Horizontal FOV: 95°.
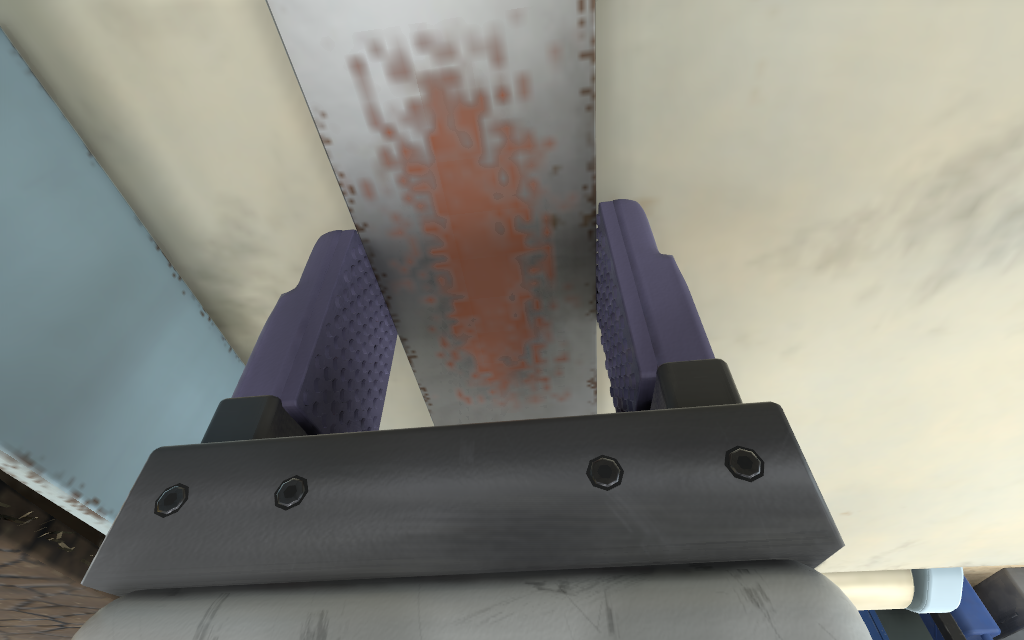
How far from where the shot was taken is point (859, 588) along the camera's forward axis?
1.310ft

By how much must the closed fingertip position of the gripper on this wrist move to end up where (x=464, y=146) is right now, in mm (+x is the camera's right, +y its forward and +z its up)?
(-3, -27, 24)

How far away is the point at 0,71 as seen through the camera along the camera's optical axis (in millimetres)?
110

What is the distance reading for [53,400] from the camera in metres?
0.116

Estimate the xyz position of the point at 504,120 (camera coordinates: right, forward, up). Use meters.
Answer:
(-0.002, 0.099, 0.042)

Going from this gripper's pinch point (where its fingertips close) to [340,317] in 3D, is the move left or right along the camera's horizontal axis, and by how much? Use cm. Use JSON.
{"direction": "left", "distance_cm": 3.1}

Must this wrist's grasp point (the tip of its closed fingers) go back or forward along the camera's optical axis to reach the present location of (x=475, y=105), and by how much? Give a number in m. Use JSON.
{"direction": "back", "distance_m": 0.034}

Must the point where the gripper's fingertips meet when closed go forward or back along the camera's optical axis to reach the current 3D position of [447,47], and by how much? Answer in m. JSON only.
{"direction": "back", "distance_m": 0.040}

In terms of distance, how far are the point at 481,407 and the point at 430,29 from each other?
116 mm

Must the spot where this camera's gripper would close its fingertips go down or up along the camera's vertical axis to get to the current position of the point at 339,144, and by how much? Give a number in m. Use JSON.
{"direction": "up", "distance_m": 0.025}

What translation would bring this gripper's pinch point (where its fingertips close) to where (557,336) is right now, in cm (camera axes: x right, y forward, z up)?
(2.1, 1.2, -1.9)

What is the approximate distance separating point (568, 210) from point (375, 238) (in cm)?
4.9

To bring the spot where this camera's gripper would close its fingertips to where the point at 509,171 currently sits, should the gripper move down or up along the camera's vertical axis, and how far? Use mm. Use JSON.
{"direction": "up", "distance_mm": 20}

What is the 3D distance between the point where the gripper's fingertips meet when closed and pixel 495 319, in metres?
0.015

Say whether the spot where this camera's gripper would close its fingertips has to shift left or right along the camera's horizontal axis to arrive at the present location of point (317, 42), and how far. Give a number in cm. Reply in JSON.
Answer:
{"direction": "left", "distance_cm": 3.0}

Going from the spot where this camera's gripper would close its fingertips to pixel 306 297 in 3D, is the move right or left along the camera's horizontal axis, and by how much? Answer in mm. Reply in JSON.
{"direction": "left", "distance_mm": 38}

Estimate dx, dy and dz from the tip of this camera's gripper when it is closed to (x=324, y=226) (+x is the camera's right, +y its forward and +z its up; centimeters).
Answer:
(-5.2, 1.8, 1.6)

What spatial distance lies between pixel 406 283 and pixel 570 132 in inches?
2.30

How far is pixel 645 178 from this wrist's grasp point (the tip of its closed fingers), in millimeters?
55

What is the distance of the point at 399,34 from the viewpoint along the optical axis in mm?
89
